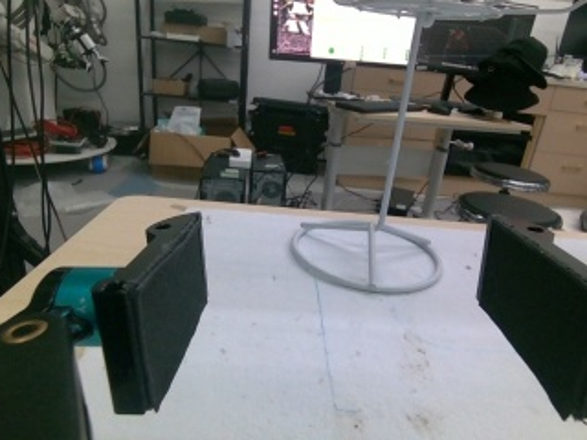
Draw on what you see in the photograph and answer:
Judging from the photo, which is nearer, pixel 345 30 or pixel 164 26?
pixel 345 30

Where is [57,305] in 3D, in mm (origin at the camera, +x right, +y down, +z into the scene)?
(-43, 16, 74)

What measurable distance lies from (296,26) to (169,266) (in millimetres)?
1717

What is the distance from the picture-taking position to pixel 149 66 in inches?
119.22

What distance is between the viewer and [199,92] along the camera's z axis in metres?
2.905

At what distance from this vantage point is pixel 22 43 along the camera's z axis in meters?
2.134

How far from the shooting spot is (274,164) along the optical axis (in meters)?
1.809

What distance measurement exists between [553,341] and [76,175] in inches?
111.19

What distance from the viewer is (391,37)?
1.656m

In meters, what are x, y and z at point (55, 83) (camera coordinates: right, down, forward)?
(-1.666, -0.960, 2.824)

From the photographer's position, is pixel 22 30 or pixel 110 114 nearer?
pixel 22 30

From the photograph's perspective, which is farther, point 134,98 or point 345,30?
point 134,98

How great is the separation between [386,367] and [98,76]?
10.867 ft

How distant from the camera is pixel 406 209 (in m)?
2.280

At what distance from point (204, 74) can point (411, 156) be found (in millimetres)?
1847

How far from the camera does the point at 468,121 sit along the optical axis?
61.47 inches

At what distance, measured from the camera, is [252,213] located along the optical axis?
440 mm
